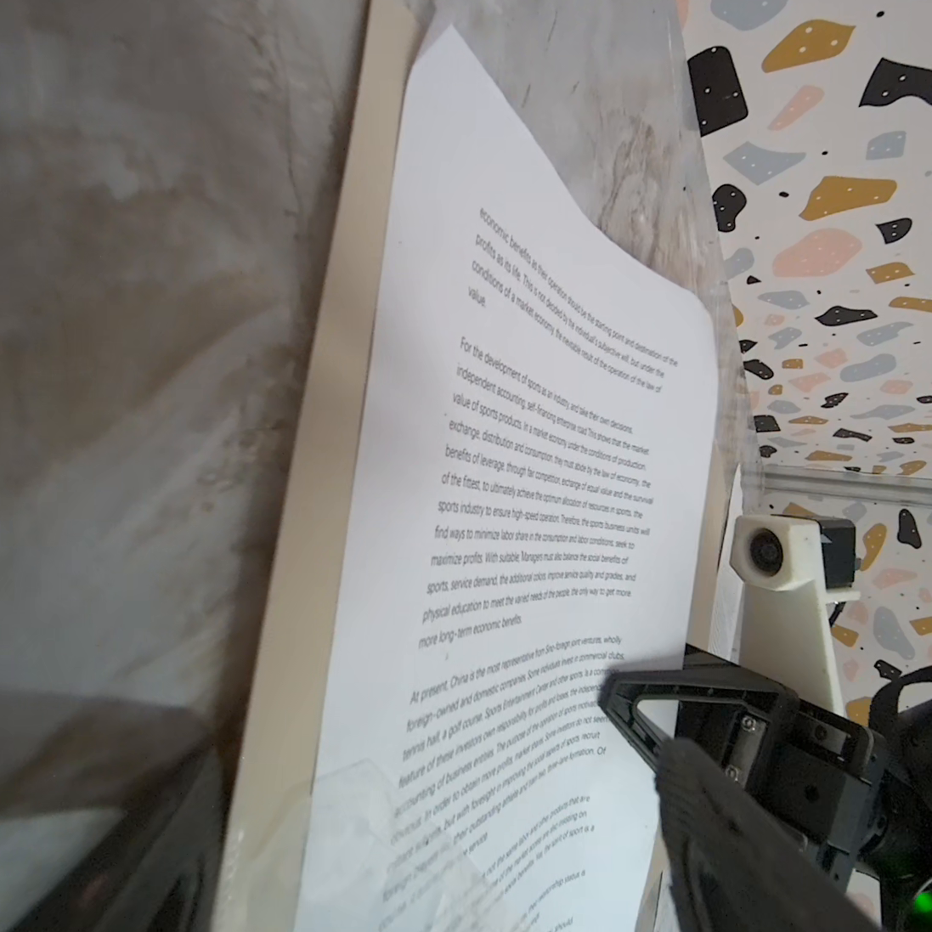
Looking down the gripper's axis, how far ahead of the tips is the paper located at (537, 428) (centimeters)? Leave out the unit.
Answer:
10.6
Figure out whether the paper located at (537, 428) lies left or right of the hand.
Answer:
right
